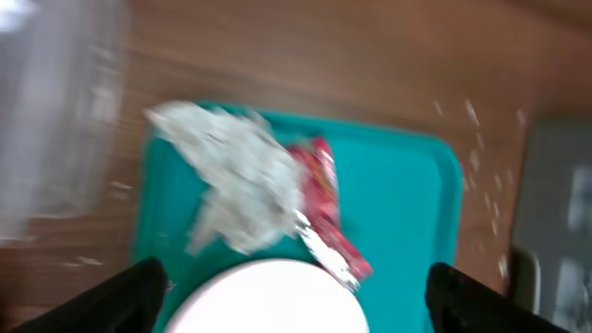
left or right to line up w/ the wrapper at (323,208)?
A) left
B) right
B
Tell me how much farther the gripper must advance to line up with the wrapper at (323,208).
A) 0.086 meters
B) 0.163 meters
C) 0.024 meters
D) 0.046 meters
B
